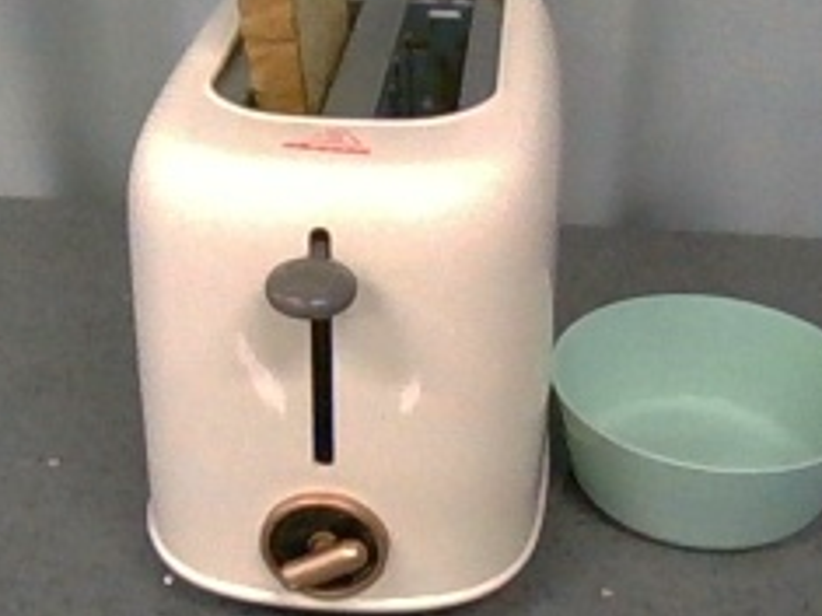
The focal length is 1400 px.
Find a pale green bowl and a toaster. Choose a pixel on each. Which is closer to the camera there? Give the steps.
Pale green bowl: at (718, 418), depth ≈ 57.0 cm
Toaster: at (344, 260), depth ≈ 37.8 cm
Compare the depths: 37.8 < 57.0
Closer: toaster
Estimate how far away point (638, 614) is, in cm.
47.1
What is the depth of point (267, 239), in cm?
38.0
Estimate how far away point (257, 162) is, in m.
0.382
